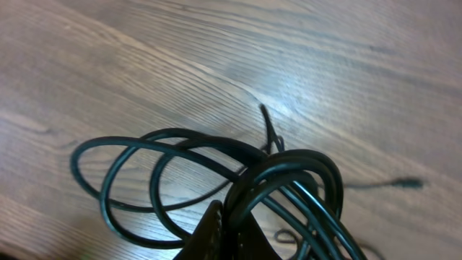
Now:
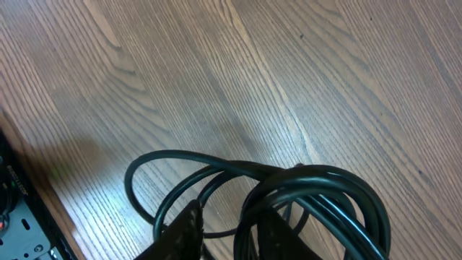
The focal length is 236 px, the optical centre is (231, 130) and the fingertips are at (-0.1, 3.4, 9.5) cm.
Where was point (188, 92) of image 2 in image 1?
[129, 125]
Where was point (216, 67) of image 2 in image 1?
[134, 88]
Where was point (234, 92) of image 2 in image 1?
[164, 97]
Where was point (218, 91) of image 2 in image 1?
[151, 106]
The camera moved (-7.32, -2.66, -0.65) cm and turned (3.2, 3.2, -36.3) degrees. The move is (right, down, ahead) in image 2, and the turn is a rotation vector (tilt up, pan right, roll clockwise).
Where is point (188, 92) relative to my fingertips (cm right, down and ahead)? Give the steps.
Same point in image 1: (129, 125)
Lens distortion: small
Corrected for the turn = (129, 125) rotated by (-3.2, -3.2, 36.3) degrees = (134, 73)
Disparity in x = 134 - 188 = -54 px
Pixels from centre = 134 - 231 = -97 px
Depth = (focal length * move right - pixels from centre * move ahead) / disparity = (236 * (-7.32) - (-97) * (-0.65)) / (-54) = (-1727.52 - 63.05) / (-54) = -1790.57 / (-54) = 33.2 cm
Right of the camera = (x - centre x) * depth / focal length = (188 - 231) * 33.2 / 236 = -6.0 cm
Down from the camera = (y - centre y) * depth / focal length = (92 - 130) * 33.2 / 236 = -5.3 cm
Offset = (right, down, depth) - fingertips = (-6.0, -5.3, 33.2) - (-0.1, 3.4, 9.5) = (-5.9, -8.7, 23.7) cm
Between the fingers? no
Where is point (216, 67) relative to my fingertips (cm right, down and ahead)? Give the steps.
Same point in image 1: (134, 88)
Lens distortion: small
Corrected for the turn = (134, 88) rotated by (-3.2, -3.2, 36.3) degrees = (161, 47)
Disparity in x = 161 - 216 = -55 px
Pixels from centre = 161 - 231 = -70 px
Depth = (focal length * move right - pixels from centre * move ahead) / disparity = (236 * (-7.32) - (-70) * (-0.65)) / (-55) = (-1727.52 - 45.5) / (-55) = -1773.02 / (-55) = 32.2 cm
Right of the camera = (x - centre x) * depth / focal length = (216 - 231) * 32.2 / 236 = -2.0 cm
Down from the camera = (y - centre y) * depth / focal length = (67 - 130) * 32.2 / 236 = -8.6 cm
Offset = (right, down, depth) - fingertips = (-2.0, -8.6, 32.2) - (-0.1, 3.4, 9.5) = (-1.9, -12.0, 22.7) cm
Between the fingers? no
